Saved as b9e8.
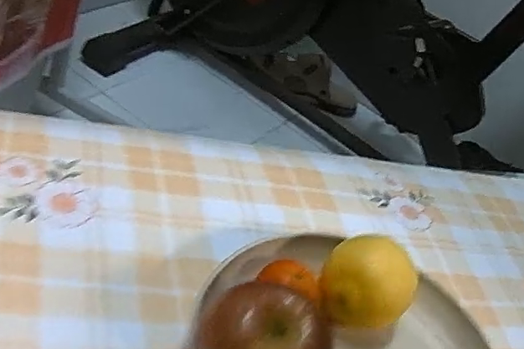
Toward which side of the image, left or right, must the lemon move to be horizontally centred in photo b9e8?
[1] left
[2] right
1

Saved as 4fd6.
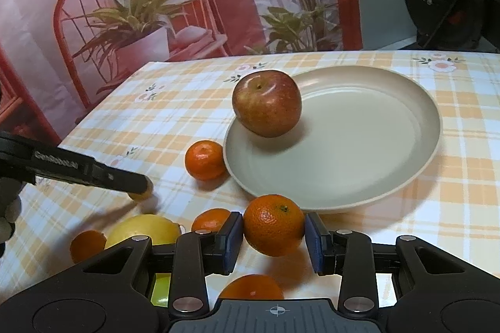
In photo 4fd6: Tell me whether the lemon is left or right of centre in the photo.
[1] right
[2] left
2

